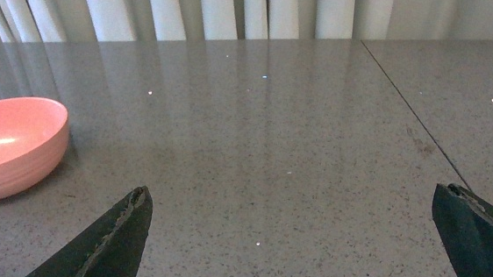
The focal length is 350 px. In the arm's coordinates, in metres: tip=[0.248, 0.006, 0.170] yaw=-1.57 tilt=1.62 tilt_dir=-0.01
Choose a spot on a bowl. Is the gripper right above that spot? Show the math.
Bowl: pixel (12, 142)
Spot straight below the gripper: below the picture
Gap right in the picture ≈ -0.276 m
Gap up in the picture ≈ 0.243 m
Picture right, in the arm's axes = (cos(yaw), sin(yaw)) = (cos(-1.57), sin(-1.57)) = (0.001, -1.000)
Picture up, in the arm's axes = (-sin(yaw), cos(yaw)) = (1.000, 0.001)
Move = gap right × picture right + gap up × picture up = -0.276 × (0.001, -1.000) + 0.243 × (1.000, 0.001) = (0.243, 0.276) m
Target = tip + move = (0.248, 0.006) + (0.243, 0.276) = (0.491, 0.282) m
Distance to move = √(0.243² + 0.276²) = 0.368 m
Lined up (within 0.02 m)? 0.368 ≥ 0.02, so no
